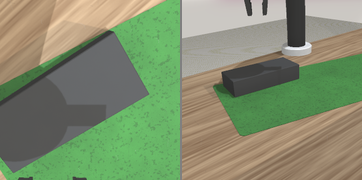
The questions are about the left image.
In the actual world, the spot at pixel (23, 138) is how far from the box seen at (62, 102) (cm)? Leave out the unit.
5.4
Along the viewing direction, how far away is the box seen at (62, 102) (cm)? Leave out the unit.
24.7
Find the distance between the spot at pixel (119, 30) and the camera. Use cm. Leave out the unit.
26.9
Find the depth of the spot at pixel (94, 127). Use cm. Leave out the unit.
29.3
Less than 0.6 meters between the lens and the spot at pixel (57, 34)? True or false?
true
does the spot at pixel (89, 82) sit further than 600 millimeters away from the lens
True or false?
false
